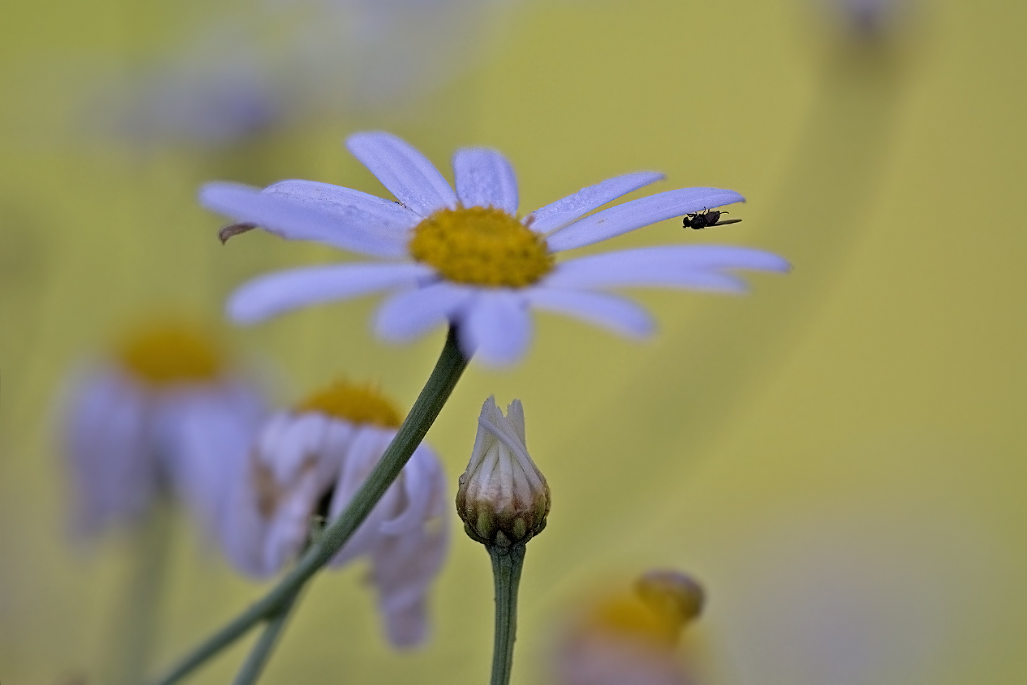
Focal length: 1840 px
how big is the white daisy flower at (x=475, y=247) lengthwise
A) 4 cm B) 8 cm C) 16 cm D) 2 cm
A
For this photo, is the white daisy flower at (x=475, y=247) or the small winged fly closer to the camera?
A) the white daisy flower B) the small winged fly
A
How far does the blurred yellow flower center at (x=480, y=248) lie from the point of view of this shot?
A) 3 cm B) 6 cm C) 2 cm D) 12 cm
D
